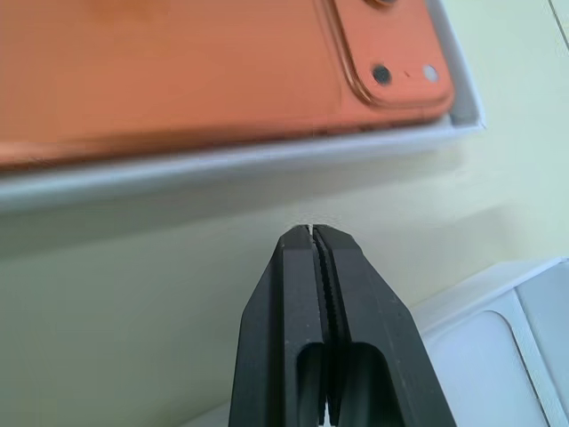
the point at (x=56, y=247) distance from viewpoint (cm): 8.6
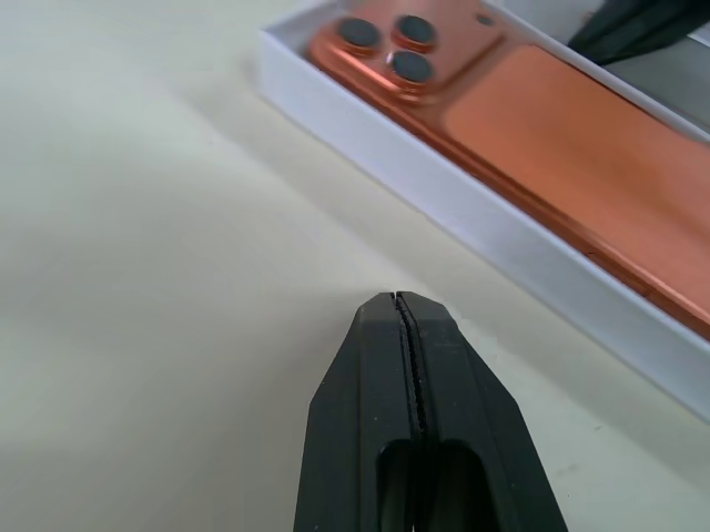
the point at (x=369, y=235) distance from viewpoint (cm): 11.5
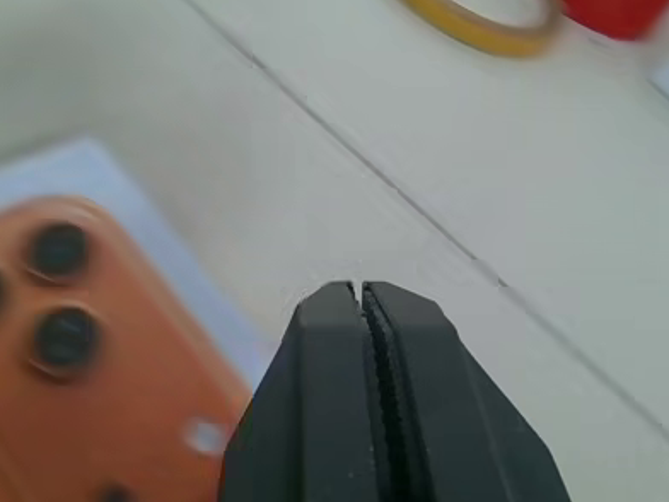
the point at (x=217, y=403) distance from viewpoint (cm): 15.7
